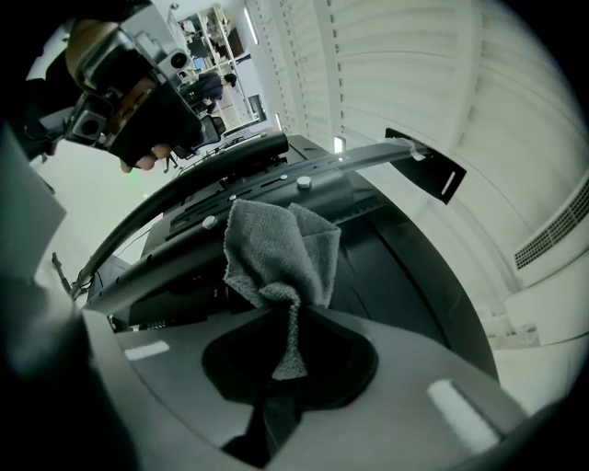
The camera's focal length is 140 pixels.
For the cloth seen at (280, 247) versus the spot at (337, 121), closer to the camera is the cloth seen at (280, 247).
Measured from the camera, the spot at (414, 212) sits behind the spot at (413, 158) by 95.8 cm.
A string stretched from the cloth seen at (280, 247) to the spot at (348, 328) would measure 7.4 cm.
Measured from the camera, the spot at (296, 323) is 9.6 cm away.
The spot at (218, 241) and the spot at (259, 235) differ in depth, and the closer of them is the spot at (259, 235).
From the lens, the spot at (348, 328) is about 6.1 cm away.
